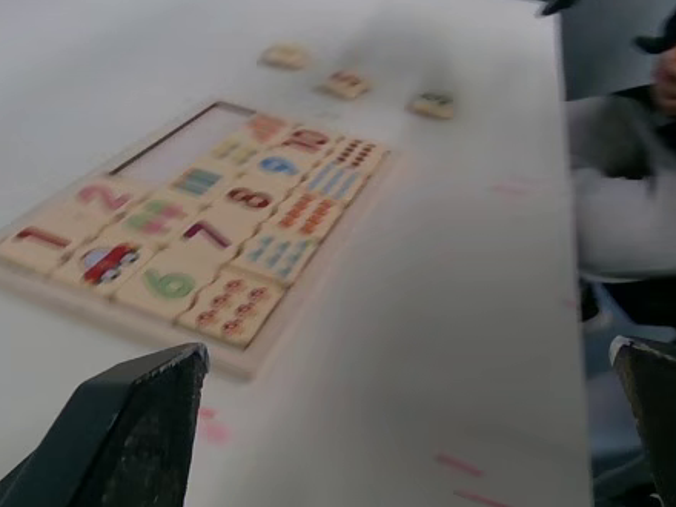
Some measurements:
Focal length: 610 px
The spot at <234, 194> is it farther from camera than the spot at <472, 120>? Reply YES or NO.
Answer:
NO.
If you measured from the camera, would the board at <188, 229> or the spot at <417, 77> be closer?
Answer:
The board at <188, 229>.
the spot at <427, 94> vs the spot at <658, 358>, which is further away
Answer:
The spot at <427, 94>.
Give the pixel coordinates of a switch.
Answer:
Not in view.
